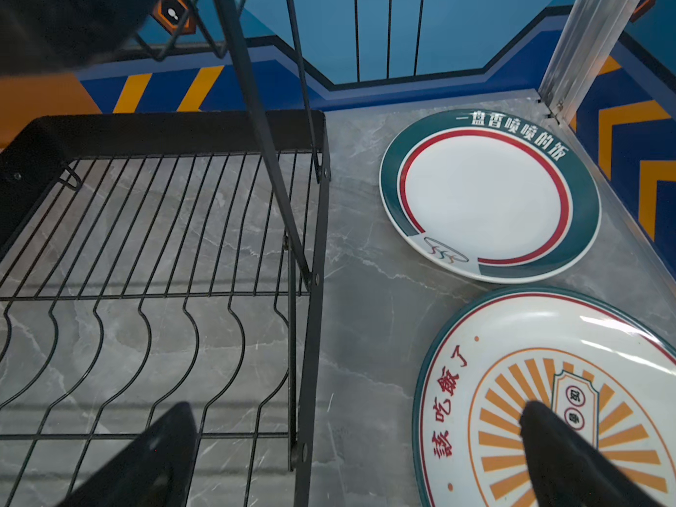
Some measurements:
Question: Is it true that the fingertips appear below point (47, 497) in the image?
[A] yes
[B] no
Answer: B

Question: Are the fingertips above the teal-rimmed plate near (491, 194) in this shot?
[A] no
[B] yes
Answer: A

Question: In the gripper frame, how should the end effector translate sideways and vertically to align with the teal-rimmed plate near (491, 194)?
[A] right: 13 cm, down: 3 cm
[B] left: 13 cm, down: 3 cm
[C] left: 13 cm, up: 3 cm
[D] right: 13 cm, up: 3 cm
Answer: A

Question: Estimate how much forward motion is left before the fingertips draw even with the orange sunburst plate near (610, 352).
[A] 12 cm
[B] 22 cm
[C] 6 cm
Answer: A

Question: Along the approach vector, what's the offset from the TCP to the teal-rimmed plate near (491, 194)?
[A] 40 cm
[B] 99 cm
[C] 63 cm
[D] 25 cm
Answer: D

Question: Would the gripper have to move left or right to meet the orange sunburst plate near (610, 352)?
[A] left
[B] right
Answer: B

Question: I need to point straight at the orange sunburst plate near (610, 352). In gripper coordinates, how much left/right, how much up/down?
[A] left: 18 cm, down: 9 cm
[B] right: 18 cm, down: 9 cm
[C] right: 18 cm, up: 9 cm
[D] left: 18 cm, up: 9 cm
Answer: B

